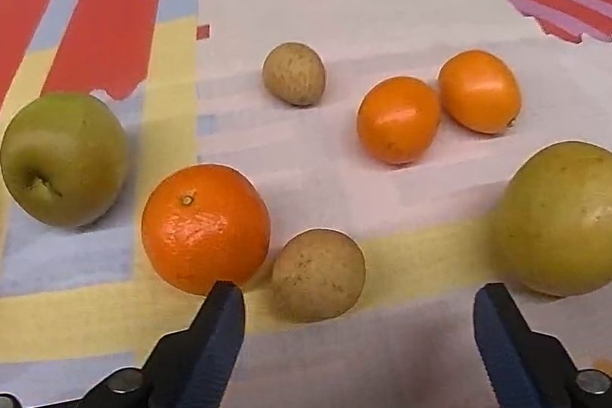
If fog creeps into the image from the top edge, which of the small brown fruit at pixel column 319, row 275 or the green apple is swallowed first?
Answer:
The green apple.
Counting the small brown fruit at pixel column 319, row 275 and the green apple, how many lie further left in the image than the green apple: one or none?
Answer:
None.
Which of the small brown fruit at pixel column 319, row 275 or the green apple sits with a smaller gap to the image's upper border?
Answer:
The green apple.
If the photo were cut vertically halfway between the green apple and the small brown fruit at pixel column 319, row 275, would the green apple be on the left or right piece?
Answer:
Left.
